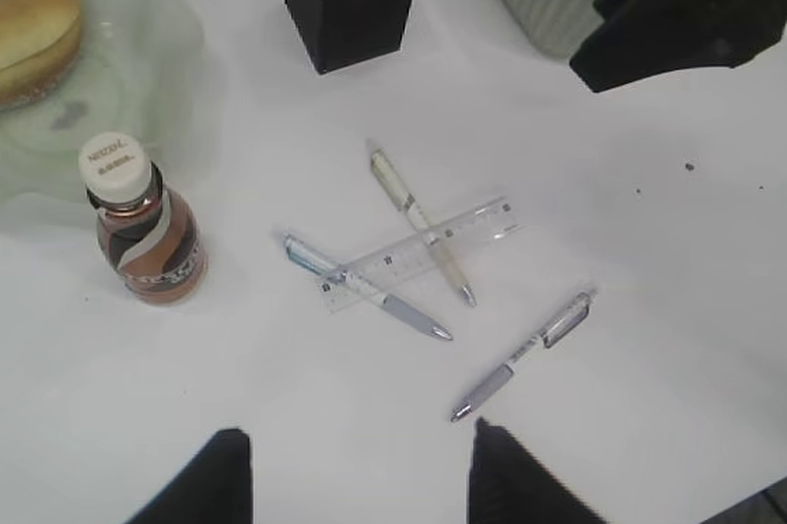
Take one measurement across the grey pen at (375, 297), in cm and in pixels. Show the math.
Actual span ≈ 13.7 cm
Opposite edges: (283, 243), (448, 340)
Apparent span = √((448 − 283)² + (340 − 243)²) = 191 px
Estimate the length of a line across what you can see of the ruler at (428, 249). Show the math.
Actual span ≈ 16.0 cm
Opposite edges: (322, 296), (513, 212)
Apparent span = √((513 − 322)² + (296 − 212)²) = 209 px
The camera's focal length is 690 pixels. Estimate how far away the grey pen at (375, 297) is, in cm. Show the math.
Distance = focal length × actual span ÷ apparent span = 690 × 13.7 ÷ 191 = 49.5 cm
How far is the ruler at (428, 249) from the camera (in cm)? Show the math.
Distance = focal length × actual span ÷ apparent span = 690 × 16.0 ÷ 209 = 52.8 cm
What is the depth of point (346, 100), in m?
0.54
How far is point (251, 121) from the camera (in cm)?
52.5
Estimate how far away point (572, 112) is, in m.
0.55
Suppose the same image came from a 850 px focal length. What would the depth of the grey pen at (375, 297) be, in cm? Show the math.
Distance = focal length × actual span ÷ apparent span = 850 × 13.7 ÷ 191 = 61.0 cm
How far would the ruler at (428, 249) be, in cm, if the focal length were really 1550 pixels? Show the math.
Distance = focal length × actual span ÷ apparent span = 1550 × 16.0 ÷ 209 = 118.7 cm
